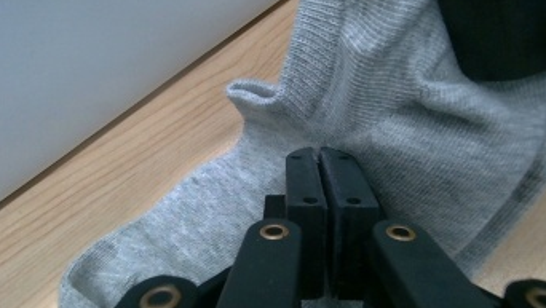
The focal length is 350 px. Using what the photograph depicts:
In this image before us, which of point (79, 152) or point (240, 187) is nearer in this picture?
point (240, 187)

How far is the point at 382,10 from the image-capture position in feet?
0.225

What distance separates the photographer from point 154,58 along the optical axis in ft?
0.458

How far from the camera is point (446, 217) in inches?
2.99

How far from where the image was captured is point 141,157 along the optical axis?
0.136m

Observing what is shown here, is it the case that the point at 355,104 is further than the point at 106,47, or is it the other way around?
the point at 106,47

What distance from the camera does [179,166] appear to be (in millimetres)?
131

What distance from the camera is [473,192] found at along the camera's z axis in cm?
7.1

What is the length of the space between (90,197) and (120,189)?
12 millimetres

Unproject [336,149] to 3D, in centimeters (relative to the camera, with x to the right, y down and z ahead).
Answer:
(1.7, -0.1, 9.1)

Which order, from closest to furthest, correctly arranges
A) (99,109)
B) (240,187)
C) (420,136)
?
1. (420,136)
2. (240,187)
3. (99,109)

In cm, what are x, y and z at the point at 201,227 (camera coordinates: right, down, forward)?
(-2.1, 2.1, 10.1)

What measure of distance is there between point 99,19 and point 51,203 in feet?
0.225

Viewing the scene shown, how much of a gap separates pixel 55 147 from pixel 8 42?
0.141 feet

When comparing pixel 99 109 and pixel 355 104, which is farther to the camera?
pixel 99 109

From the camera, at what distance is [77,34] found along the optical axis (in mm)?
113

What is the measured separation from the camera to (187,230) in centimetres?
10.1

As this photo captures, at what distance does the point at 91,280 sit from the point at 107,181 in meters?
0.045

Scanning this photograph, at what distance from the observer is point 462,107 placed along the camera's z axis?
66mm

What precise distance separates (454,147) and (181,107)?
0.110 meters

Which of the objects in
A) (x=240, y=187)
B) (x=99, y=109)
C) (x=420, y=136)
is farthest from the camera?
(x=99, y=109)

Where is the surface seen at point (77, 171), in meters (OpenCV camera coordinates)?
(-0.076, 0.007, 0.136)
